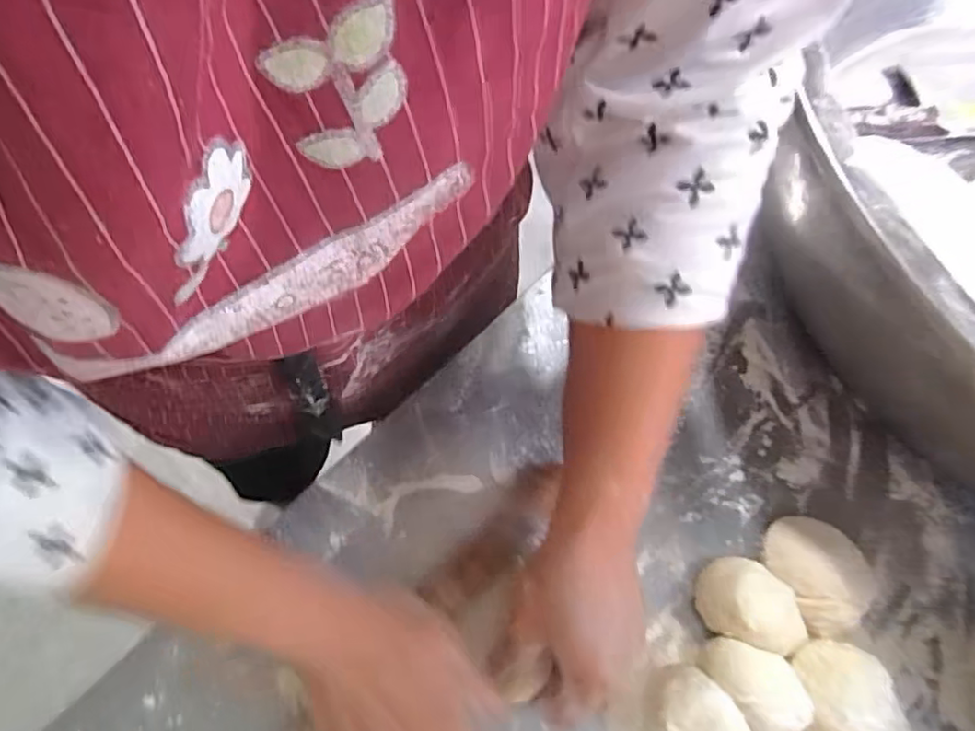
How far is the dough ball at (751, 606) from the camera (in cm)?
37.8
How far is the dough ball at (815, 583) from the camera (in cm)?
38.3
